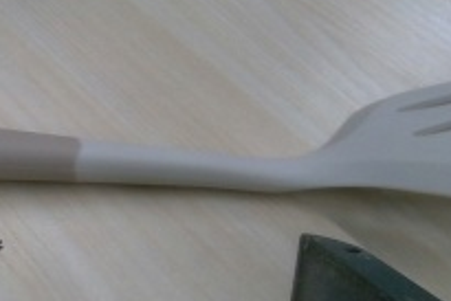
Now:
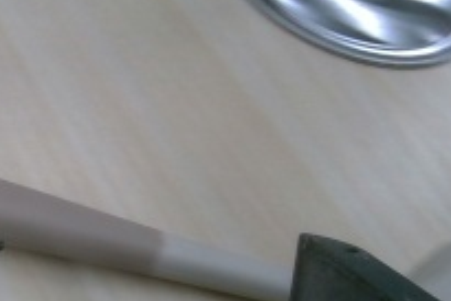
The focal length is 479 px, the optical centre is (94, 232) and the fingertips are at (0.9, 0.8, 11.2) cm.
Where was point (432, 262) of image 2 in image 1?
[344, 126]
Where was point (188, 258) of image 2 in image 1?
[108, 159]
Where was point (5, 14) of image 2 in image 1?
out of view
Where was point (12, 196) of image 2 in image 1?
out of view
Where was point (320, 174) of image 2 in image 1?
[227, 71]
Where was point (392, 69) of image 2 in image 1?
out of view
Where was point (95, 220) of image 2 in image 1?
[10, 139]
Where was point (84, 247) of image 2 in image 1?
[4, 166]
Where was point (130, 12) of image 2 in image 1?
out of view
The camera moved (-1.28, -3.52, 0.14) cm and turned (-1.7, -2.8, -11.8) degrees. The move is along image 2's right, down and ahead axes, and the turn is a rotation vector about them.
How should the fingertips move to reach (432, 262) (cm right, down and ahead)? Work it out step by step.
Same point in image 1: (344, 126)
Lens distortion: small
With the camera's turn undone = (344, 126) rotated by (1.7, 2.8, 11.8) degrees = (395, 166)
Parallax in y = 166 − 262 = -96 px
Pixels from centre = 166 − 232 = -66 px
Depth = (focal length × move down − pixels from centre × move ahead) / parallax = (479 × (-3.52) − (-66) × 0.14) / (-96) = (-1686.08 − (-9.24)) / (-96) = -1676.84 / (-96) = 17.5 cm
Right of the camera ≈ 12.5 cm
Down from the camera ≈ 1.1 cm
Offset = (right, down, depth) − fingertips = (12.5, 1.1, 17.5) − (0.9, 0.8, 11.2) = (11.6, 0.3, 6.3) cm
Between the fingers? no
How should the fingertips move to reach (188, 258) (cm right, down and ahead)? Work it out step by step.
Same point in image 1: (108, 159)
Lens distortion: small
With the camera's turn undone = (108, 159) rotated by (1.7, 2.8, 11.8) degrees = (148, 151)
Parallax in y = 151 − 258 = -107 px
Pixels from centre = 151 − 232 = -81 px
Depth = (focal length × move down − pixels from centre × move ahead) / parallax = (479 × (-3.52) − (-81) × 0.14) / (-107) = (-1686.08 − (-11.34)) / (-107) = -1674.74 / (-107) = 15.7 cm
Right of the camera = (x − centre x) × depth / focal length = (188 − 94) × 15.7 / 479 = 3.1 cm
Down from the camera = (y − centre y) × depth / focal length = (258 − 232) × 15.7 / 479 = 0.9 cm
Offset = (right, down, depth) − fingertips = (3.1, 0.9, 15.7) − (0.9, 0.8, 11.2) = (2.2, 0.1, 4.5) cm
Between the fingers? no
